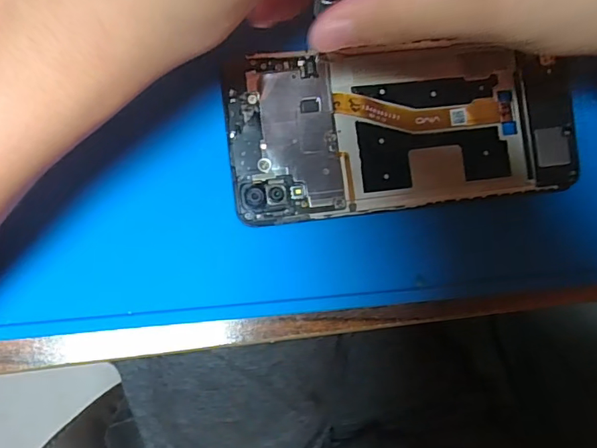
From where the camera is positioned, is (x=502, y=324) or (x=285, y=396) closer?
(x=285, y=396)

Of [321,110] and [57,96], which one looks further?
[321,110]

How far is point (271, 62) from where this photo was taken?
0.205 meters

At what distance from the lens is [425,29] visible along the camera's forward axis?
0.149 meters

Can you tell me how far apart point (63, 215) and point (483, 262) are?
176mm

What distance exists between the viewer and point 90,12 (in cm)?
11.6

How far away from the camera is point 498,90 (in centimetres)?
21.7

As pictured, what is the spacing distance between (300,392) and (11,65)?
276mm

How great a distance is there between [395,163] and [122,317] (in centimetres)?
12.9

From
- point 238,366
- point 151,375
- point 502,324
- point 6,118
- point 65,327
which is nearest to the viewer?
point 6,118

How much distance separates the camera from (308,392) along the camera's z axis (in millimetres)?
342

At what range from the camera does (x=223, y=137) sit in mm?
200

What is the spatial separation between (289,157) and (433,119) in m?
0.066

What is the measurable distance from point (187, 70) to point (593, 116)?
0.182m

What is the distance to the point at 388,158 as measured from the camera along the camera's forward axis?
0.689ft

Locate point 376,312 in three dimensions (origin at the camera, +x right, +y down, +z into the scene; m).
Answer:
(0.033, 0.038, 0.209)

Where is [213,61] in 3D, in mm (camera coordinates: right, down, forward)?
(-35, -67, 202)

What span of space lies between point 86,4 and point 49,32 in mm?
11

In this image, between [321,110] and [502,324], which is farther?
[502,324]

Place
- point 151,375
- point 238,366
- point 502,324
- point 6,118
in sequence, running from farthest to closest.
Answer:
point 502,324 > point 151,375 > point 238,366 > point 6,118

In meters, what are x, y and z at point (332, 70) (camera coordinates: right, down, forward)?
(0.014, -0.065, 0.208)

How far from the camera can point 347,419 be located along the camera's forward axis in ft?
1.399

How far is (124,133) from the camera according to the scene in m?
0.197
